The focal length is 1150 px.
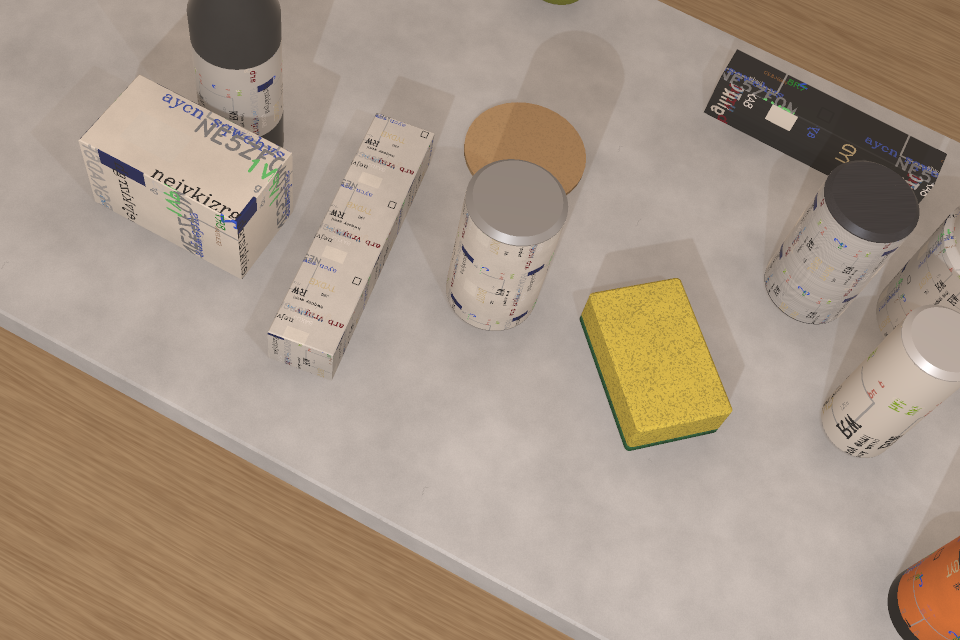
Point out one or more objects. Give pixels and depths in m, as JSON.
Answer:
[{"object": "can", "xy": [505, 243], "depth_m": 0.712}, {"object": "box", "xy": [350, 248], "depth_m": 0.787}]

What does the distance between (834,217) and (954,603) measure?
0.827 ft

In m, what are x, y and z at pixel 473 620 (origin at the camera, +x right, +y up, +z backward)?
(-0.009, -0.401, -1.532)

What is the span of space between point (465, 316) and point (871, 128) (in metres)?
0.360

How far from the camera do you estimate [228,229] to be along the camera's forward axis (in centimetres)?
75.7

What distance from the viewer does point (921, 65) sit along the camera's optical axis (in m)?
2.136

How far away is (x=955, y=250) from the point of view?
2.499 feet

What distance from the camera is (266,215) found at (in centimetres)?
79.0

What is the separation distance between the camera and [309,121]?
88.2 cm

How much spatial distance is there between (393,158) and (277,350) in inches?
6.55

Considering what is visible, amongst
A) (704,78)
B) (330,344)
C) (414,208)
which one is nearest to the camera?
(330,344)

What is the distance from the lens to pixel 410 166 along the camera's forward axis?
0.826m

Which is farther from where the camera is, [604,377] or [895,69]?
[895,69]

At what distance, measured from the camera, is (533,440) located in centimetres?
78.0

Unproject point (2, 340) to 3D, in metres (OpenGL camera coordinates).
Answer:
(-0.678, -0.029, -1.630)

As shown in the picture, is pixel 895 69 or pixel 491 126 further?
pixel 895 69

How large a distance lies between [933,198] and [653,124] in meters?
0.235

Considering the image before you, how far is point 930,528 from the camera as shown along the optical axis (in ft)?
2.588
